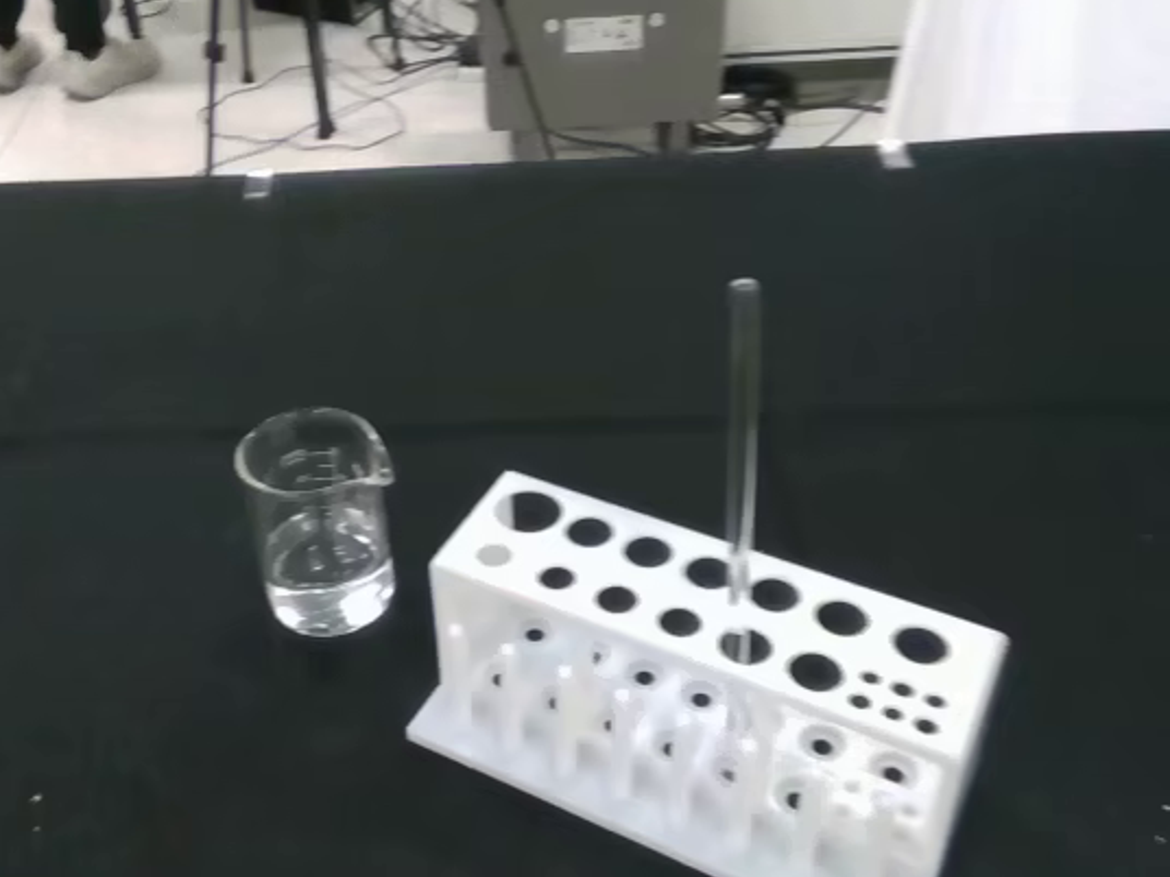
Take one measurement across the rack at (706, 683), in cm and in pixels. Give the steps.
Real size ≈ 23.3 cm
Edge pixels: (436, 621), (964, 797)
Size in the image = √((964 − 436)² + (797 − 621)²) = 557 px
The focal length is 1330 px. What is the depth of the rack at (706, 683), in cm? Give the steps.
Depth = focal length × real size ÷ size in the image = 1330 × 23.3 ÷ 557 = 55.6 cm
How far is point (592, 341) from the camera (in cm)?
86.7
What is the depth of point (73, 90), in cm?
302.2
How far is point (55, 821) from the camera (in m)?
0.594
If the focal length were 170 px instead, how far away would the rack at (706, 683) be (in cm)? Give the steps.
Depth = focal length × real size ÷ size in the image = 170 × 23.3 ÷ 557 = 7.1 cm
